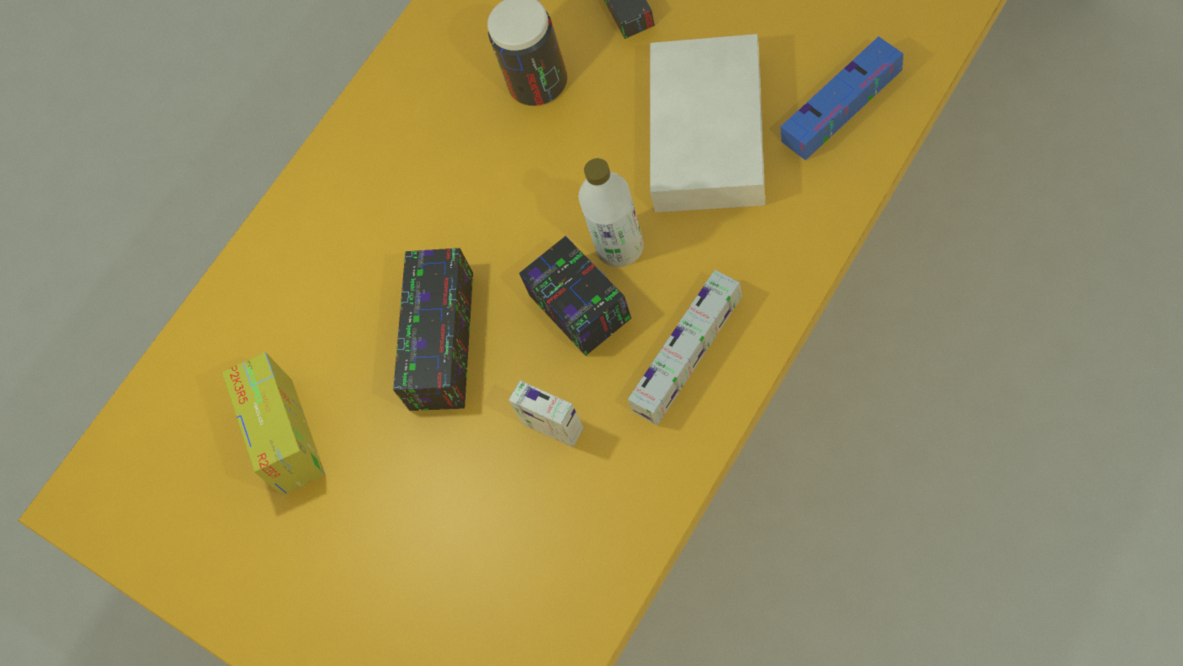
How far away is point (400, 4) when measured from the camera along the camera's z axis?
2791 millimetres

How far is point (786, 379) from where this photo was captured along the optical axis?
2.307 m

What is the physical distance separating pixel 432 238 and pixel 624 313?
0.303 metres

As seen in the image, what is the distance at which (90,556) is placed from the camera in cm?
170.1

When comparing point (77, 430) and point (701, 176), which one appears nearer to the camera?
point (701, 176)

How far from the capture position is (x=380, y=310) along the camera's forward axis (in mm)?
1781

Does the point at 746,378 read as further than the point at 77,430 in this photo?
No

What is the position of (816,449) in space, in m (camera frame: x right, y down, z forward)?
(0.378, 0.195, 2.247)

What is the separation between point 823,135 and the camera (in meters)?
1.757

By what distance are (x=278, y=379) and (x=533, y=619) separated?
17.31 inches

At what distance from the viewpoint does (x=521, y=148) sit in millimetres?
1851

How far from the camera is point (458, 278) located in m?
1.702

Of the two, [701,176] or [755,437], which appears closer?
[701,176]

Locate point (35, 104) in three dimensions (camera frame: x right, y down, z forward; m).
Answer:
(-1.178, -0.485, 2.841)

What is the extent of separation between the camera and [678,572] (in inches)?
86.55

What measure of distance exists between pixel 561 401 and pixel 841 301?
2.969 ft

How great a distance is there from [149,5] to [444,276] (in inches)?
61.55
